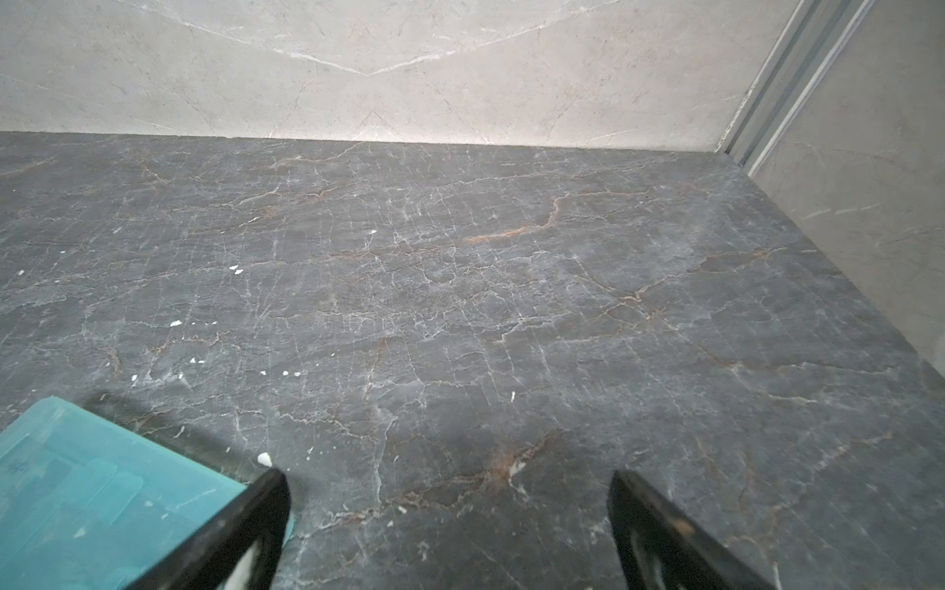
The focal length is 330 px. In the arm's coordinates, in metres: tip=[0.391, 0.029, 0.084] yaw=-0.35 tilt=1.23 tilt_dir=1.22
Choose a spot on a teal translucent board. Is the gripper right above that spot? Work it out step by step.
Teal translucent board: pixel (102, 495)
Spot straight below the gripper: (455, 538)
Offset right in the image ≈ -0.167 m
Offset up in the image ≈ 0.014 m
Image right, in the arm's axes = (cos(yaw), sin(yaw)) = (cos(-0.35), sin(-0.35)) = (0.939, -0.343)
Image up, in the arm's axes = (-sin(yaw), cos(yaw)) = (0.343, 0.939)
Move = offset right × image right + offset up × image up = -0.167 × (0.939, -0.343) + 0.014 × (0.343, 0.939) = (-0.152, 0.070) m
New position = tip + move = (0.391, 0.029) + (-0.152, 0.070) = (0.239, 0.099) m
Length of the move = √((-0.152)² + 0.070²) = 0.167 m
Lined up (within 0.02 m)? 0.167 ≥ 0.02, so no
